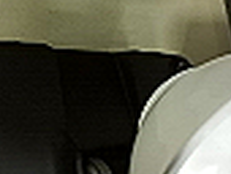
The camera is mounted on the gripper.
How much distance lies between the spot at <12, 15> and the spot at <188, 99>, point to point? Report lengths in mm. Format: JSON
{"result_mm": 766}
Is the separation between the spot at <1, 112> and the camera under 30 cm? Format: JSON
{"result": false}
